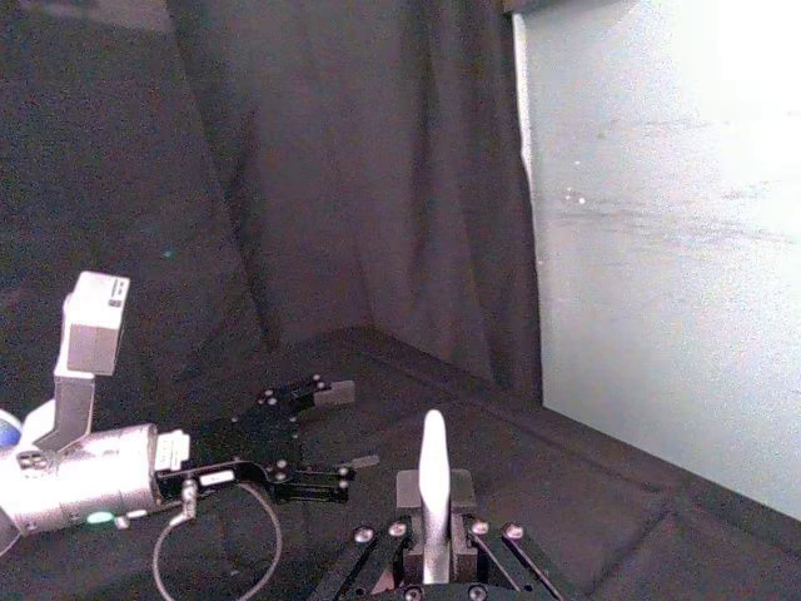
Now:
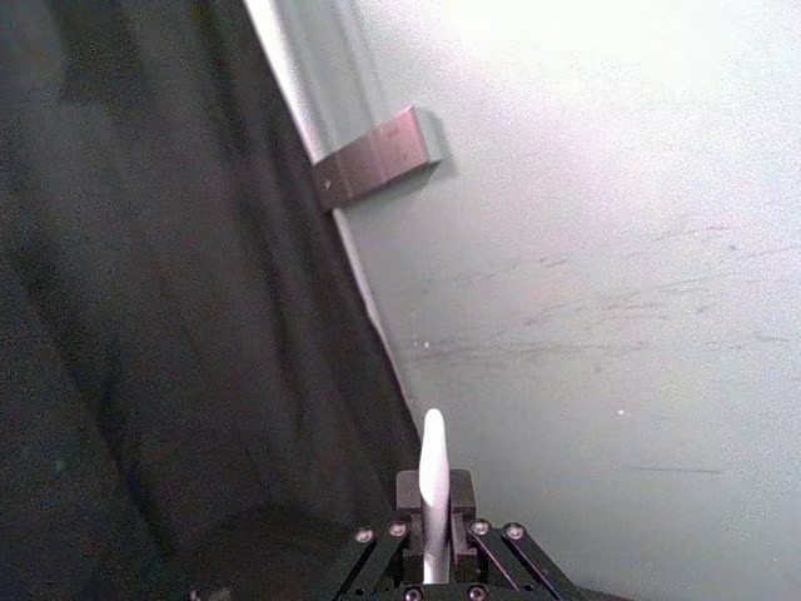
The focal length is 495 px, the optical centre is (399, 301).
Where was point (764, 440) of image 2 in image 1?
out of view
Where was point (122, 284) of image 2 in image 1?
[268, 54]
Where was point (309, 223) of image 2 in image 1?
[482, 25]
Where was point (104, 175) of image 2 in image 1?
out of view
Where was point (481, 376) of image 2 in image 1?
[638, 249]
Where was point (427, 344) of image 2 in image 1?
[582, 201]
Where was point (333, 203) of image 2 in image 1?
[516, 6]
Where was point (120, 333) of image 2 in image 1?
[260, 110]
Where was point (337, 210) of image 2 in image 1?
[518, 16]
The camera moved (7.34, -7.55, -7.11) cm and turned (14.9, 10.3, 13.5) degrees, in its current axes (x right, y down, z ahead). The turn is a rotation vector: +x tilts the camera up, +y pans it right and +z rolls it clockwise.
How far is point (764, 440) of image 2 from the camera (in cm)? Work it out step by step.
Match in image 1: out of view, so can't triangulate
Estimated depth: about 61.0 cm
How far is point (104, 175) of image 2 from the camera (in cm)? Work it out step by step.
Match in image 1: out of view, so can't triangulate
Estimated depth: about 77.9 cm
